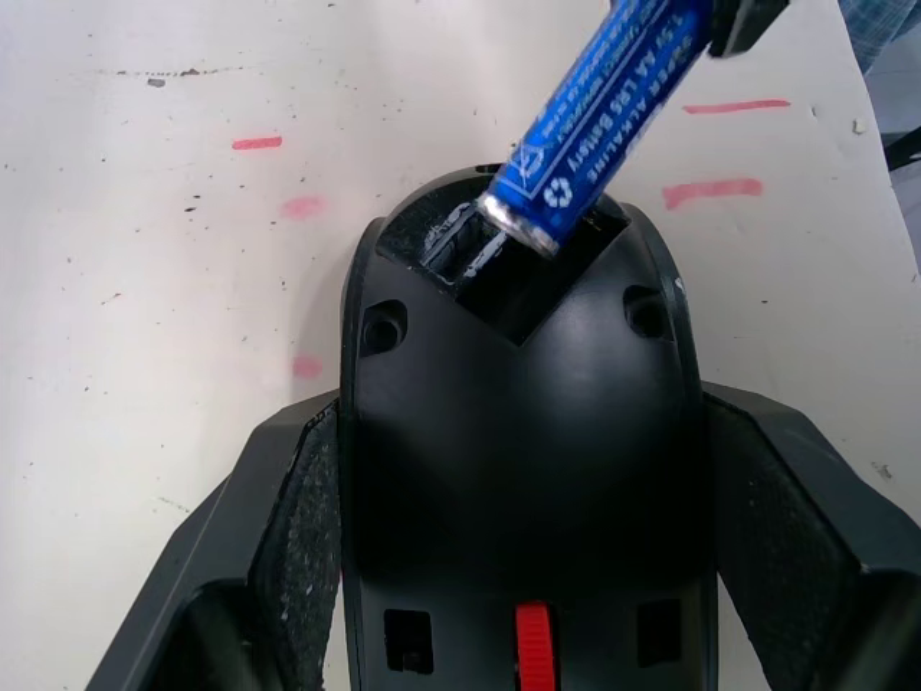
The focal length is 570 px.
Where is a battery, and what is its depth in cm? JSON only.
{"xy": [648, 43], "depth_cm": 7.3}
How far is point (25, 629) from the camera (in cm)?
10.2
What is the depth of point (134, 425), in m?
0.11
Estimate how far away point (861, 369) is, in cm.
10.7
